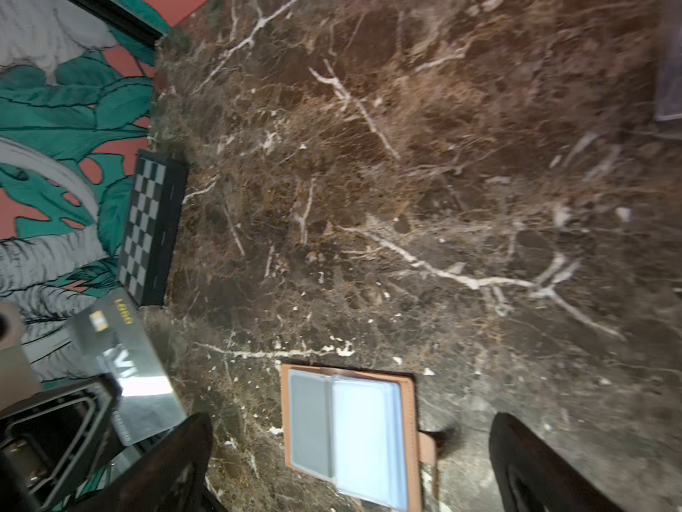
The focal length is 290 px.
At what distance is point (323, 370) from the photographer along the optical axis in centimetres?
29.7

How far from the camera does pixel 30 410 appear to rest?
182mm

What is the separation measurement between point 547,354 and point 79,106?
0.799m

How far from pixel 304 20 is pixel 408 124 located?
206 millimetres

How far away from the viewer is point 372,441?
25.1 centimetres

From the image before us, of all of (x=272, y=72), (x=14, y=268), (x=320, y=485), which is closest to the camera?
(x=320, y=485)

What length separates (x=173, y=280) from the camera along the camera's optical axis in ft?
1.674

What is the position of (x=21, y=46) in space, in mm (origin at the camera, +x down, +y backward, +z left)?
(-324, -498, 531)

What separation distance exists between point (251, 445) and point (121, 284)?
400 millimetres

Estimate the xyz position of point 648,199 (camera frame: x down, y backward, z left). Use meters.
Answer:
(-0.031, -0.165, -0.182)

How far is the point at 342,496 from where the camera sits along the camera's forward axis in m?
0.277

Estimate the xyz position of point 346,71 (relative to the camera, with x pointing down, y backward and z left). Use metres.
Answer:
(-0.181, -0.307, -0.006)

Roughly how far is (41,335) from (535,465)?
0.775 meters

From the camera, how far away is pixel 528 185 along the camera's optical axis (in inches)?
7.95

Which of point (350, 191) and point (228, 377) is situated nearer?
point (350, 191)

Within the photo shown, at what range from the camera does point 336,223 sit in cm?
30.2

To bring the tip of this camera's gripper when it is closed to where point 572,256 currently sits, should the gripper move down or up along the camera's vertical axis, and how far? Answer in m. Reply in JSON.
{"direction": "up", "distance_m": 0.053}

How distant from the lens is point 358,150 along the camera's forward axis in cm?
29.2

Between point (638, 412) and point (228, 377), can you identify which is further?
point (228, 377)

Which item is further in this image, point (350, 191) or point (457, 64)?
point (350, 191)

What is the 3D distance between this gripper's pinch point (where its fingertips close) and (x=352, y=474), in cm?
21.5

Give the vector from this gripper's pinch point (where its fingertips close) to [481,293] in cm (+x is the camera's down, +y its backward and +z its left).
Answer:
(-2.6, -12.1, -10.4)

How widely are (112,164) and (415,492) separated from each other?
738 millimetres

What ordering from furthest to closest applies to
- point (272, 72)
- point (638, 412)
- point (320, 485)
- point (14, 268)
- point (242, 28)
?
point (14, 268) > point (242, 28) > point (272, 72) > point (320, 485) > point (638, 412)

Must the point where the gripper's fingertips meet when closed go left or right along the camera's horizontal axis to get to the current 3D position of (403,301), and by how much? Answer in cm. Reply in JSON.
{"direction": "right", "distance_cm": 5.2}

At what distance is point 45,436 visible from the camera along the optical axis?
189 millimetres

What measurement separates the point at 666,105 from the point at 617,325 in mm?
123
